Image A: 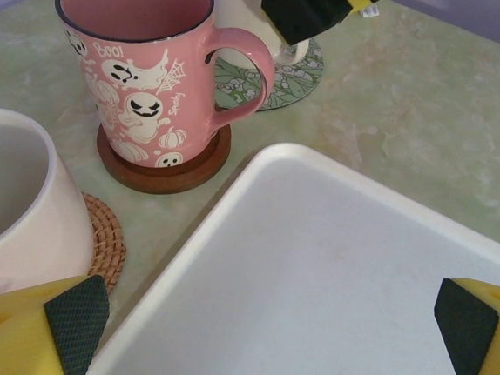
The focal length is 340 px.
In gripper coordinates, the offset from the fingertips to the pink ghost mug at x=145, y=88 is 7.4 centimetres to the left, 1.6 centimetres up and 12.4 centimetres forward.
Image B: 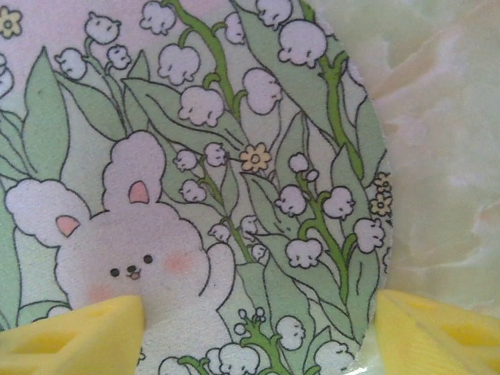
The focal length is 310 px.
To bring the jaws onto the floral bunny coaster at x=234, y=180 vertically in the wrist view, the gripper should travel 3.6 centimetres up.
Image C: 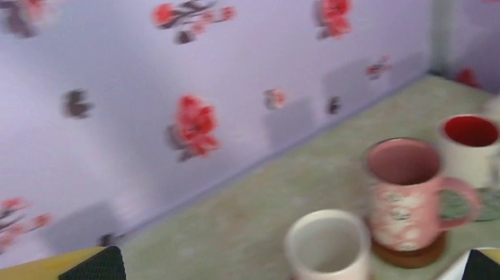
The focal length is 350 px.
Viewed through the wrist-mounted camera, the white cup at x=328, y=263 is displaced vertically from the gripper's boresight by 26.2 centimetres down.
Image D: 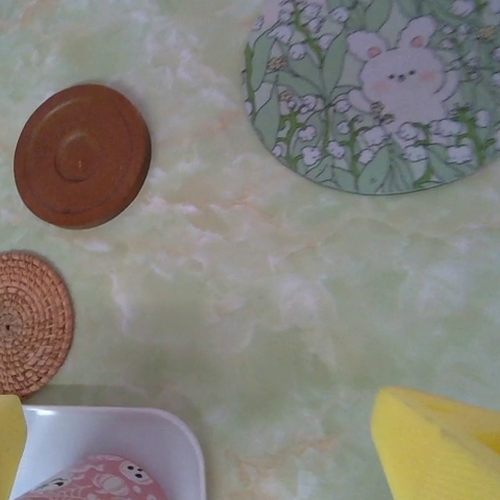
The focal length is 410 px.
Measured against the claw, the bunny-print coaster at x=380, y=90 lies right.
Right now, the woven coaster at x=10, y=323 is 24.4 centimetres from the gripper tips.
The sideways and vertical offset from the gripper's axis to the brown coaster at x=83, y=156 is 8.0 centimetres to the left and 1.0 centimetres up.
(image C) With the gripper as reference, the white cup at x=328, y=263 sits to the right.
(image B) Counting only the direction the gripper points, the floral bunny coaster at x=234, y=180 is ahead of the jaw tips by 1.5 centimetres.
